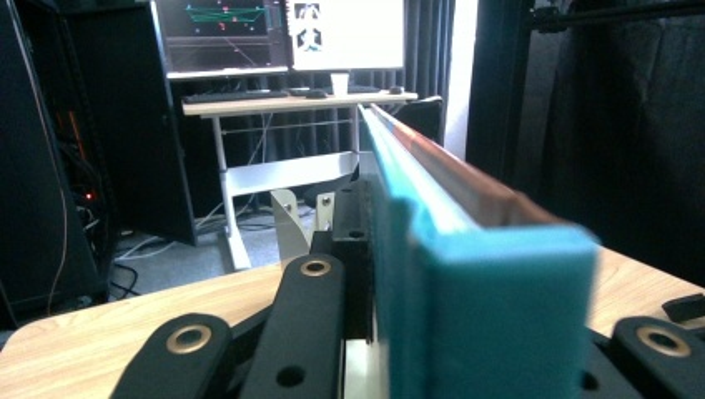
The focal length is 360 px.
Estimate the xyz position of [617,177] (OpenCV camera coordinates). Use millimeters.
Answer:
(951, -84, 1286)

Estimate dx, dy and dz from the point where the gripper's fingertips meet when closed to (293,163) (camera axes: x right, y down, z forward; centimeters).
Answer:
(-34.0, -21.1, 190.1)

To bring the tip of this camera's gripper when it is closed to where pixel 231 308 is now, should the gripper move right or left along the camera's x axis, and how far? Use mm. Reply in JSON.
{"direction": "left", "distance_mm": 161}

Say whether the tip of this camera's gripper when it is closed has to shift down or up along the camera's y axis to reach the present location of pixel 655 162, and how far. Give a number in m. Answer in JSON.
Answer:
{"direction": "up", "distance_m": 0.132}

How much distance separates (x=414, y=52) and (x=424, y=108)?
1.354m

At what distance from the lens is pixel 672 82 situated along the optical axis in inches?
43.20

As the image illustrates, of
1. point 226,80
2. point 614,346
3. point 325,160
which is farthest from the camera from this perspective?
point 325,160

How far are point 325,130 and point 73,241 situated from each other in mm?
1435

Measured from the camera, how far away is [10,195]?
1120mm

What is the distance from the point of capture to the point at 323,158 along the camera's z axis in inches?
83.00

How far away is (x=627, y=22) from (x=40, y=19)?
2201mm

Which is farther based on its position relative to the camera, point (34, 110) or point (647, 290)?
point (34, 110)

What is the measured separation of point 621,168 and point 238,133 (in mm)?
1801

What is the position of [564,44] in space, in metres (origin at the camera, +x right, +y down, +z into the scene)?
(0.829, -0.612, 1.402)

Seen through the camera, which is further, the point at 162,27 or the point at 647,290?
the point at 162,27

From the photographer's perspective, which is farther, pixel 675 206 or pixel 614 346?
pixel 675 206

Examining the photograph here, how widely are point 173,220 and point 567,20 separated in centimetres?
179.7

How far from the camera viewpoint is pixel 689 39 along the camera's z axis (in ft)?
3.437

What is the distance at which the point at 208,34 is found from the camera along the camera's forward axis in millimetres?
1620

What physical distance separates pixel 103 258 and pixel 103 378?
1412 millimetres

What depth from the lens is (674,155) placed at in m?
1.117

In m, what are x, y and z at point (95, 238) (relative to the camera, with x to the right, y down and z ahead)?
(-1.095, 0.163, 1.525)

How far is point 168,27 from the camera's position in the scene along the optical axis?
1.539 metres

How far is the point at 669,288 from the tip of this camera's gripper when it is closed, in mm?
556

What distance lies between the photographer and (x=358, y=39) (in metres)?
1.906

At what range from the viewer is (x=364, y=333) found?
3.76 inches

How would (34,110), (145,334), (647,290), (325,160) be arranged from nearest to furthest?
(145,334) → (647,290) → (34,110) → (325,160)
